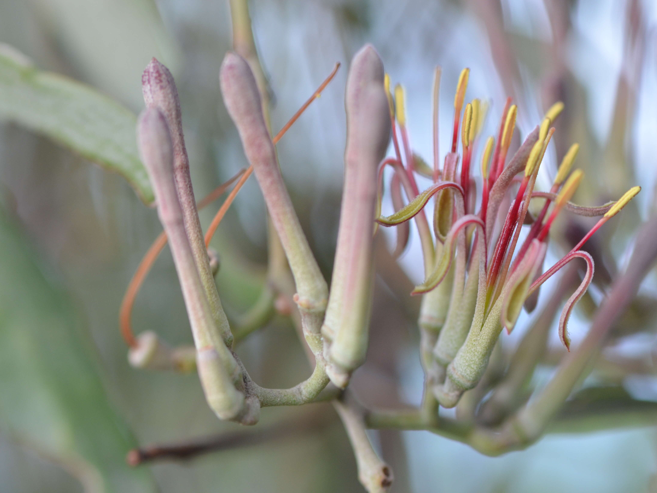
the drooping flower tube at (484, 233) depth from viewpoint - 0.08 m
camera-to-curled back petal at (574, 295) distance - 0.07 m
the orange curved filament at (251, 169) depth estimate - 0.08 m
the point at (314, 300) range from camera - 0.07 m
est. distance the tubular flower bud at (357, 217) to the orange curved filament at (251, 169) - 0.02 m
estimated depth of the tubular flower bud at (357, 217) - 0.07 m
foreground pick, the point at (560, 95) vs the stamen at (436, 122) - The stamen at (436, 122)
measured depth of the point at (104, 153) - 0.10 m
